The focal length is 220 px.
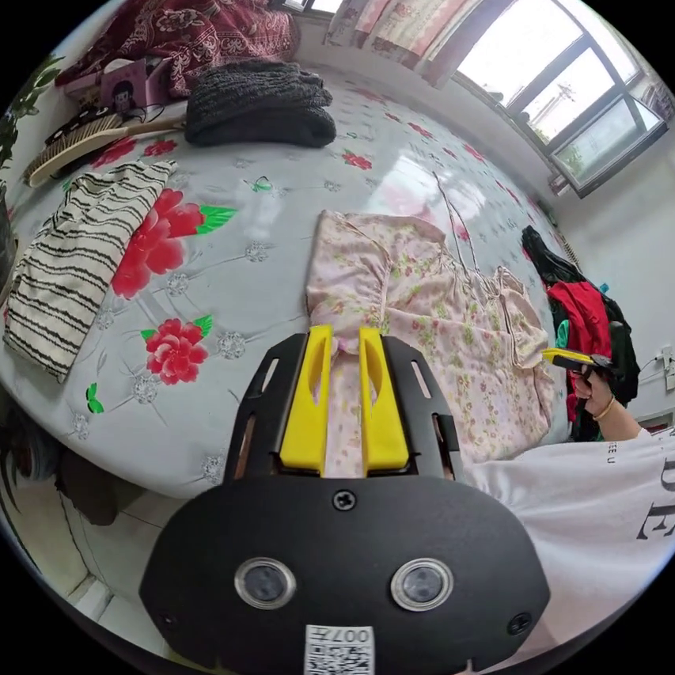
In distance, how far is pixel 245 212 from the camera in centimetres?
28.3

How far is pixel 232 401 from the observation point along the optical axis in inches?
8.36

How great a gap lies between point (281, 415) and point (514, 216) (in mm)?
1215

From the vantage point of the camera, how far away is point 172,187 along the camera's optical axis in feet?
0.82

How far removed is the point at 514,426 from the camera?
32.1 centimetres

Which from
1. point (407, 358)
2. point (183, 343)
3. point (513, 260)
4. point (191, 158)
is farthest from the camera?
point (513, 260)

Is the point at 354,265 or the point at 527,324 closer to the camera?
the point at 354,265

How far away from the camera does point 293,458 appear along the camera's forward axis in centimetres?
6.2

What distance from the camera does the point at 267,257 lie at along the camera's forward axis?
276 mm

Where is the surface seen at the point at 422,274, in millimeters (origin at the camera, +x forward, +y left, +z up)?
(355, -145, 108)

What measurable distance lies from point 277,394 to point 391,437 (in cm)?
4.4

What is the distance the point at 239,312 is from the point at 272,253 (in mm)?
94

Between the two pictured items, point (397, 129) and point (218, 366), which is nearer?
point (218, 366)

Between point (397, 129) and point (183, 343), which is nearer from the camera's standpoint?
point (183, 343)

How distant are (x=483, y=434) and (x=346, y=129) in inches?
31.99

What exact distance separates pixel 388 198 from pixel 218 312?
39.6 centimetres

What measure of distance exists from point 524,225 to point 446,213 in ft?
2.36

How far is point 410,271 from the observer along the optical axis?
1.153 ft

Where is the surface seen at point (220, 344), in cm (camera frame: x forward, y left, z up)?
(22.7, 12.9, -0.9)

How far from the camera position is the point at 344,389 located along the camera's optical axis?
249 mm

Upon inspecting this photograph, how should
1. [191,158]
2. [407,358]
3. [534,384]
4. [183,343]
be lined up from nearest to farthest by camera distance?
[407,358] < [183,343] < [191,158] < [534,384]

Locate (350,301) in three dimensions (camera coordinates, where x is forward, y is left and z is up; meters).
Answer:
(0.264, -0.015, 0.043)

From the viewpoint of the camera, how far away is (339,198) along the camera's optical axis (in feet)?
1.16
